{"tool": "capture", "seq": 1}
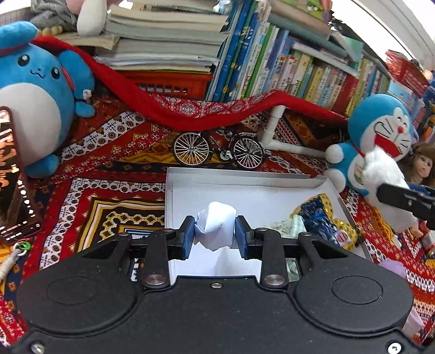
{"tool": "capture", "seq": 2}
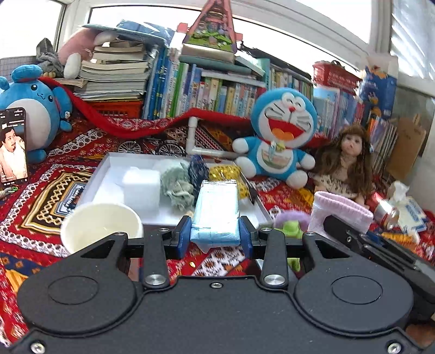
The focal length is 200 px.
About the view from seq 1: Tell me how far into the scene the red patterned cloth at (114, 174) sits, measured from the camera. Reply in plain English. From the lens, the red patterned cloth at (114, 174) is about 11.4 in away.
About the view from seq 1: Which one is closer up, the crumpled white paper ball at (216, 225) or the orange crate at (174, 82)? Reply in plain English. Comparing how far the crumpled white paper ball at (216, 225) and the orange crate at (174, 82) are from the camera, the nearer is the crumpled white paper ball.
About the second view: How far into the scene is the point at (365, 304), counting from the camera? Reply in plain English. By my estimate, the point at (365, 304) is 1.5 in from the camera.
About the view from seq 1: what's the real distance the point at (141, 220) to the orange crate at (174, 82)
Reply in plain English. A string stretched from the point at (141, 220) to the orange crate at (174, 82) would measure 9.0 in.
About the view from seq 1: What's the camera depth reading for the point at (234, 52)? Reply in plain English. The point at (234, 52) sits 12.6 in from the camera.
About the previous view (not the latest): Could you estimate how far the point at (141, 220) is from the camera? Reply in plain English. The camera depth at the point at (141, 220) is 9.6 in.
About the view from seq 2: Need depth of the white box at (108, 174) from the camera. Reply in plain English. The image puts the white box at (108, 174) at a depth of 15.3 in.
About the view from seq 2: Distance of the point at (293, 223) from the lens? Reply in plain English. From where the picture was taken, the point at (293, 223) is about 10.4 in away.
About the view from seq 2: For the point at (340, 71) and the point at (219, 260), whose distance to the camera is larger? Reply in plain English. Of the point at (340, 71) and the point at (219, 260), the one sitting further away is the point at (340, 71).
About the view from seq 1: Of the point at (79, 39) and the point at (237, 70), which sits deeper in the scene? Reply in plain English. Of the point at (79, 39) and the point at (237, 70), the one sitting further away is the point at (237, 70).
